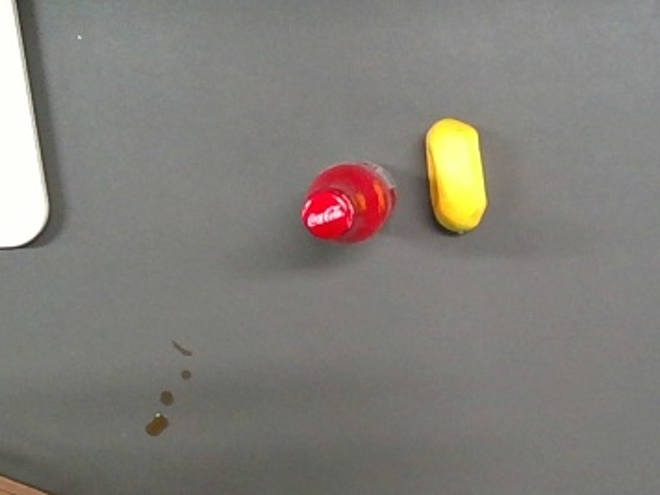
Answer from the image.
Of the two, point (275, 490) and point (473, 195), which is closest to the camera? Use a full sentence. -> When point (275, 490) and point (473, 195) are compared by distance to the camera, the closer is point (473, 195).
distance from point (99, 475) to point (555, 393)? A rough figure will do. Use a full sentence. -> Measured point to point, point (99, 475) and point (555, 393) are 403 mm apart.
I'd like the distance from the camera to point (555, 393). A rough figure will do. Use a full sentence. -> Point (555, 393) has a depth from the camera of 571 mm.
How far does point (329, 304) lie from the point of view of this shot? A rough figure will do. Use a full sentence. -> The range from the camera to point (329, 304) is 592 mm.
